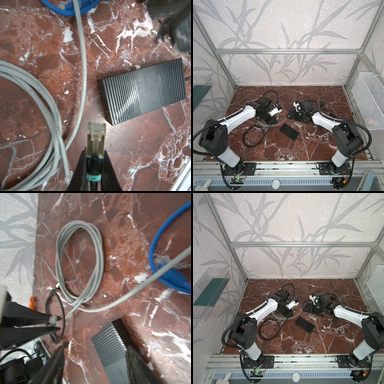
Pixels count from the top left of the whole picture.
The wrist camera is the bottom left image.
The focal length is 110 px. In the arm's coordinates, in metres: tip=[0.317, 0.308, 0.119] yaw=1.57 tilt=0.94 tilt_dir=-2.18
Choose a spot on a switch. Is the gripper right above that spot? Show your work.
Switch: at (107, 344)
Where the gripper would land: (144, 325)
Offset right in the picture ≈ -0.049 m
Offset up in the picture ≈ -0.035 m
Picture right, in the arm's axes = (cos(yaw), sin(yaw)) = (cos(1.57), sin(1.57)) = (0.001, 1.000)
Picture up, in the arm's axes = (-sin(yaw), cos(yaw)) = (-1.000, 0.001)
Move = offset right × picture right + offset up × picture up = -0.049 × (0.001, 1.000) + (-0.035) × (-1.000, 0.001) = (0.035, -0.049) m
Goal = tip + move = (0.317, 0.308) + (0.035, -0.049) = (0.352, 0.259) m
Length of the move = √(0.035² + (-0.049)²) = 0.060 m
Lined up (within 0.02 m)? 0.060 ≥ 0.02, so no
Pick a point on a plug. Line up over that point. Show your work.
Plug: at (53, 319)
Where the gripper would land: (144, 325)
Offset right in the picture ≈ -0.102 m
Offset up in the picture ≈ 0.007 m
Picture right, in the arm's axes = (cos(yaw), sin(yaw)) = (cos(1.57), sin(1.57)) = (0.001, 1.000)
Picture up, in the arm's axes = (-sin(yaw), cos(yaw)) = (-1.000, 0.001)
Move = offset right × picture right + offset up × picture up = -0.102 × (0.001, 1.000) + 0.007 × (-1.000, 0.001) = (-0.007, -0.102) m
Goal = tip + move = (0.317, 0.308) + (-0.007, -0.102) = (0.310, 0.206) m
Length of the move = √((-0.007)² + (-0.102)²) = 0.102 m
Lined up before the move (within 0.02 m)? 0.102 ≥ 0.02, so no
